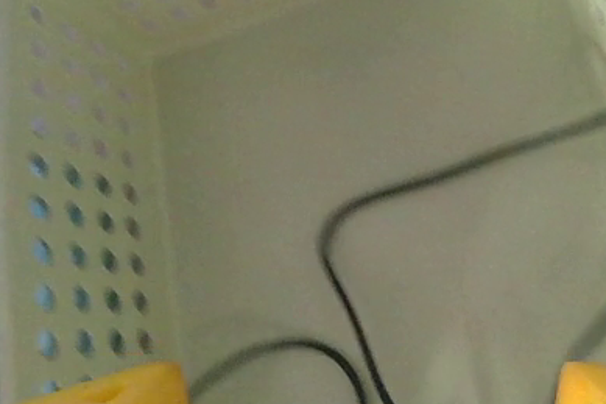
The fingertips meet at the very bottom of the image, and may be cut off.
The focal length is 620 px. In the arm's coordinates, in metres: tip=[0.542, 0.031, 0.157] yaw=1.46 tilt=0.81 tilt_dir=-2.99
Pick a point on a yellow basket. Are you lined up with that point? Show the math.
Yellow basket: at (200, 94)
Spot straight below the gripper: (469, 378)
Offset right in the image ~ -0.113 m
Offset up in the image ~ 0.121 m
Image right, in the arm's axes = (cos(yaw), sin(yaw)) = (cos(1.46), sin(1.46)) = (0.111, 0.994)
Image up, in the arm's axes = (-sin(yaw), cos(yaw)) = (-0.994, 0.111)
Move = offset right * image right + offset up * image up = -0.113 * (0.111, 0.994) + 0.121 * (-0.994, 0.111) = (-0.133, -0.099) m
Goal = tip + move = (0.542, 0.031) + (-0.133, -0.099) = (0.409, -0.068) m
Distance to move = sqrt((-0.133)**2 + (-0.099)**2) = 0.166 m
Lined up (within 0.02 m)? 0.166 >= 0.02, so no
